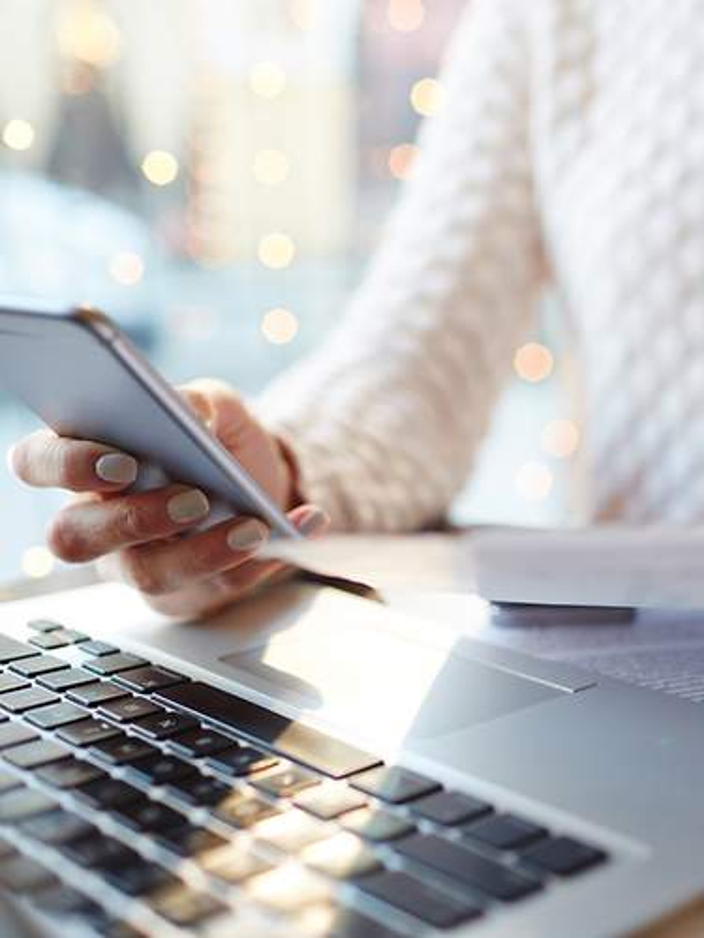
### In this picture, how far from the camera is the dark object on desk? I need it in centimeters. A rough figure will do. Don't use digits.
eighty-nine centimetres

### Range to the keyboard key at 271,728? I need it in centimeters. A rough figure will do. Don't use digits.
seventy-two centimetres

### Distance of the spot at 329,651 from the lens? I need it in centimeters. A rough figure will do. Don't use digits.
eighty-one centimetres

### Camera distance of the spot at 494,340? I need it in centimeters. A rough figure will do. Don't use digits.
one hundred twenty-eight centimetres

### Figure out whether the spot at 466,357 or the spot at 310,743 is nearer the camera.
the spot at 310,743

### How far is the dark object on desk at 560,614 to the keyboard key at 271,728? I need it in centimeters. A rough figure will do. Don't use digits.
twenty-one centimetres

